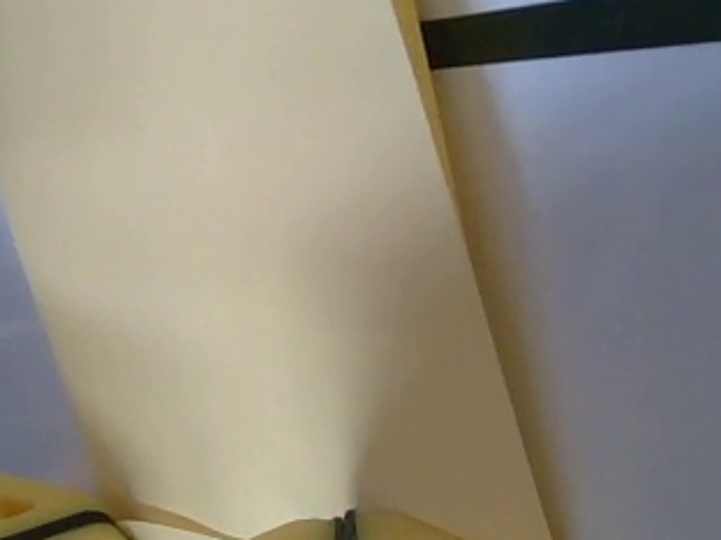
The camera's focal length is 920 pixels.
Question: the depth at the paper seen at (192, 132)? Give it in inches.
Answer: ~4.1 inches

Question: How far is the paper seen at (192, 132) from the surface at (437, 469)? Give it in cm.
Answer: ~4.6 centimeters

